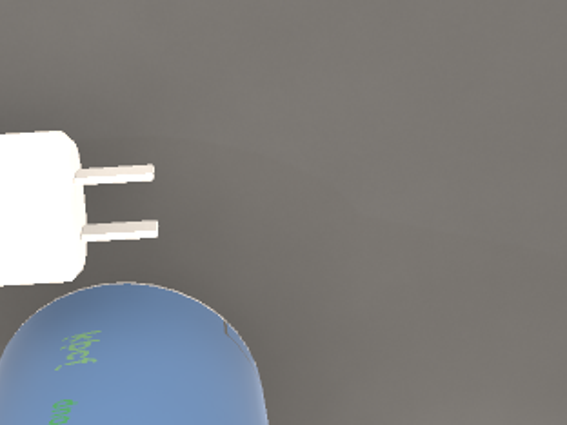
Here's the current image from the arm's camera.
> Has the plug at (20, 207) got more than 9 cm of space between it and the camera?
Yes
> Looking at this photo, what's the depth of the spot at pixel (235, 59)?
The depth is 19.6 cm.
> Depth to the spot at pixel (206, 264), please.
Close to 21.2 cm.
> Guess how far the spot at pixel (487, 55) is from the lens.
20.2 cm, roughly.
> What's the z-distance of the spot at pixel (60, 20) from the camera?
It's roughly 18.9 cm from the lens.
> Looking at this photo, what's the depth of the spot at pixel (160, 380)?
It's about 17.0 cm away.
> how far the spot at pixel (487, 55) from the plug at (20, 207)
My estimate is 10.5 cm.
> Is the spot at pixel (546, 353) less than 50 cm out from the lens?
Yes
